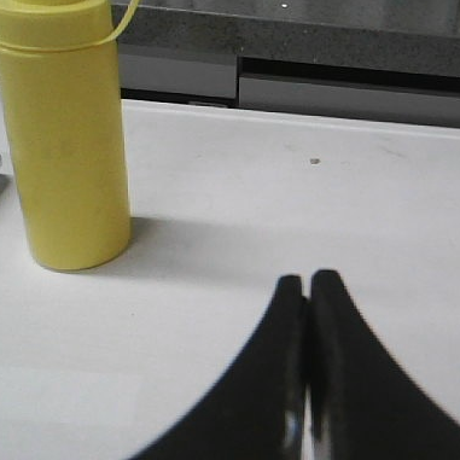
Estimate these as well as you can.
Q1. To get the tool pointing straight at the bottle, which way do I go and by how much?
(A) 131 millimetres to the left, 22 millimetres down (B) 131 millimetres to the left, 22 millimetres up (C) 131 millimetres to the right, 22 millimetres up (D) 131 millimetres to the right, 22 millimetres down
A1. (B)

Q2. Question for the scene: gripper goes 100 millimetres ahead in its facing direction — is the bottle still beyond it?
(A) Yes (B) No
A2. (A)

